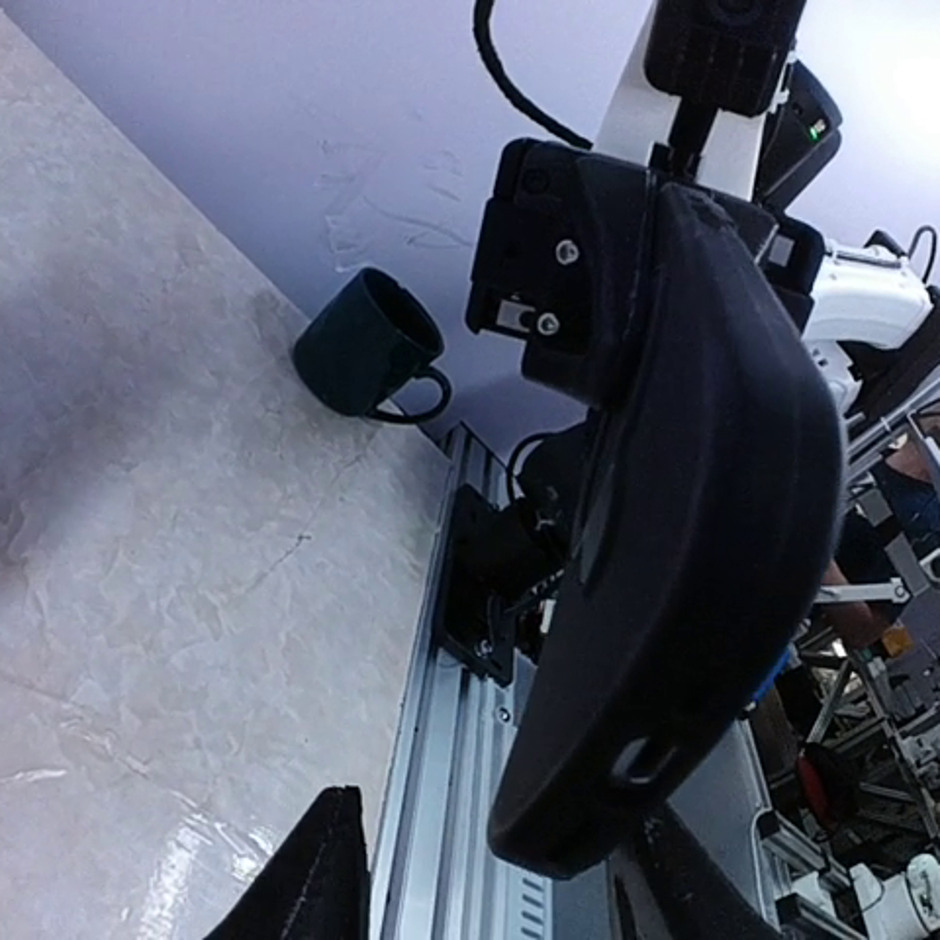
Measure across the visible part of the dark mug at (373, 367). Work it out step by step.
Physical size ≈ 10.7 cm
Endpoints: (332, 409), (427, 314)
Size in the image = √((427 − 332)² + (409 − 314)²) = 134 px
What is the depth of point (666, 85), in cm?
15.5
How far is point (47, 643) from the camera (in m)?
0.225
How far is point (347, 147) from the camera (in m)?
0.584
